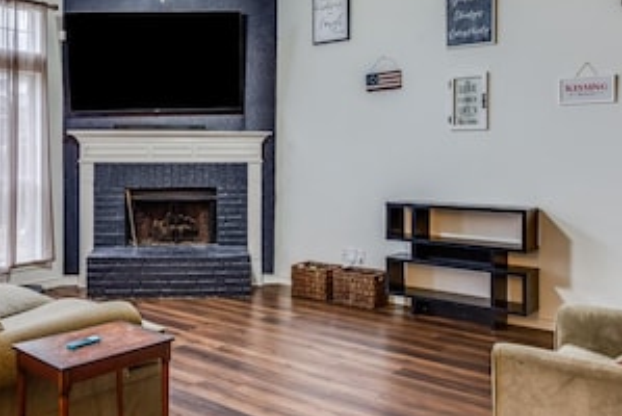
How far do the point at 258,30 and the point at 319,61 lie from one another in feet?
2.32

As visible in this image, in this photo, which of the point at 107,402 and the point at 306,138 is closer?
the point at 107,402

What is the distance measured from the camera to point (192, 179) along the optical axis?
5853 millimetres

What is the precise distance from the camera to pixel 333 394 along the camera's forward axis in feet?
11.4

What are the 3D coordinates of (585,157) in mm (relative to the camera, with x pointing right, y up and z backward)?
(1883, 375, -4560)

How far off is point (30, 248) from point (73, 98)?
1.46 m

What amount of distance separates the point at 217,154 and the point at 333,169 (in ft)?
3.64

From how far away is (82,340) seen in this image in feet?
7.57

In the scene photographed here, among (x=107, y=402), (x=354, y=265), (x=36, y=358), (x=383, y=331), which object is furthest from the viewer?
(x=354, y=265)

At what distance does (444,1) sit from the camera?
4.97m

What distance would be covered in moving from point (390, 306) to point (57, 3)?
4.21 metres

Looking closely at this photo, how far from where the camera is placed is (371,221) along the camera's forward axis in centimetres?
555

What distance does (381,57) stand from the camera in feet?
17.5

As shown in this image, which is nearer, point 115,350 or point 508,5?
point 115,350

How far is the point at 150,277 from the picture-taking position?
5.43 m

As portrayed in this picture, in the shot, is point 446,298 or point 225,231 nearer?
point 446,298

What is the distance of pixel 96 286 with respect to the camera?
540 cm

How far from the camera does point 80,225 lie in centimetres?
578

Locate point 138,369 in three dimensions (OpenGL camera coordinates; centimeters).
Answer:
(-79, -72, -281)

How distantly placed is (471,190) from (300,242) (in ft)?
5.56

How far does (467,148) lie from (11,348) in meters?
3.73

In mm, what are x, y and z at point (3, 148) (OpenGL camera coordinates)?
(-2755, 531, -5250)

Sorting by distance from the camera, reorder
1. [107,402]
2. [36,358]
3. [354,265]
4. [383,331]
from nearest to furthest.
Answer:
[36,358] < [107,402] < [383,331] < [354,265]
